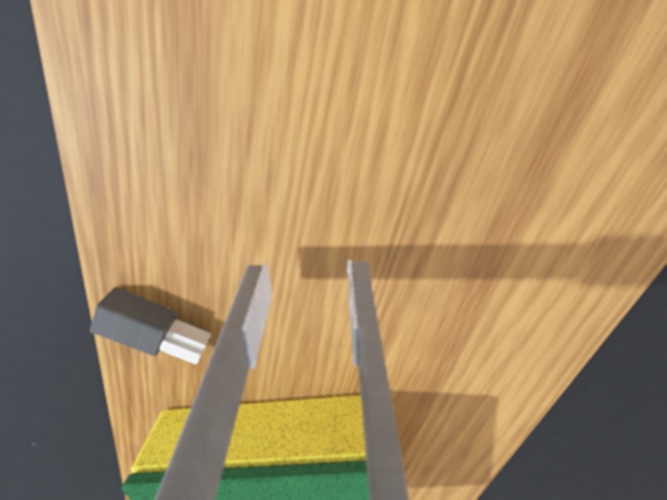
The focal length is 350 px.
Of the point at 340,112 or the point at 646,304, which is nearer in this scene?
the point at 340,112

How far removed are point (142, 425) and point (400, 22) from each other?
204 mm

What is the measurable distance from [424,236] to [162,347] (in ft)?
0.343

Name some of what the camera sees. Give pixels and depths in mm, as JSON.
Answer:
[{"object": "sponge", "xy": [271, 452], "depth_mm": 138}, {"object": "plug", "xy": [146, 327], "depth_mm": 126}]

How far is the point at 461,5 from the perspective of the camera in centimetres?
8.5

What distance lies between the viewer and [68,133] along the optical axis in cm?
10.5

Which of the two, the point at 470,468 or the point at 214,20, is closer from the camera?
the point at 214,20

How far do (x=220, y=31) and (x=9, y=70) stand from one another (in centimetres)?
6.3

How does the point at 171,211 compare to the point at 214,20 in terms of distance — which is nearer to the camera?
the point at 214,20

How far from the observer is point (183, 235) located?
0.394 ft

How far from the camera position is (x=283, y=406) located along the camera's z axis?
156 millimetres

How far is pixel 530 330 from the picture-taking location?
13.5cm

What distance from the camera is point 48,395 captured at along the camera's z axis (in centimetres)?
16.8

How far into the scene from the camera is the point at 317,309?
0.134 m

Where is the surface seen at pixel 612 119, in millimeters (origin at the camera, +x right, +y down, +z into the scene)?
(78, -36, 96)

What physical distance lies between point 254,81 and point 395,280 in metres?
0.079

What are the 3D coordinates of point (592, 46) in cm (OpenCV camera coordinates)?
(6.6, -5.2, 8.8)

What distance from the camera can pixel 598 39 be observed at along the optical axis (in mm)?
87
